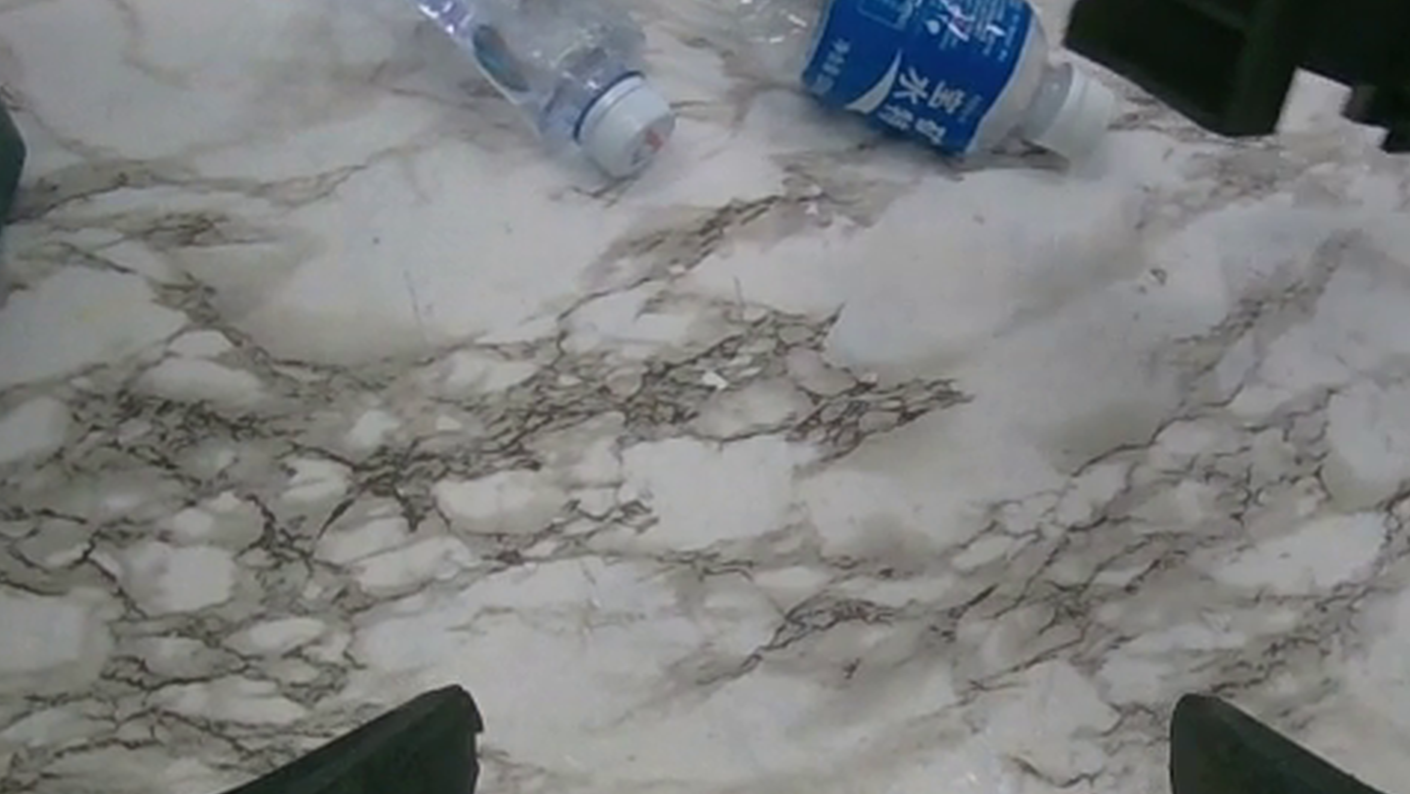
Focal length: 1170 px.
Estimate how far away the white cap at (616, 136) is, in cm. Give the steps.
True span ~ 3.3 cm
Edges: (593, 160), (660, 93)
Span in pixels = sqrt((660 - 593)**2 + (160 - 93)**2) = 95 px
Depth = focal length * true span / span in pixels = 1170 * 3.3 / 95 = 40.6 cm
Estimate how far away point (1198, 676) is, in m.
0.39
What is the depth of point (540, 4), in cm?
40.1
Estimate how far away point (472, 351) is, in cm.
38.8
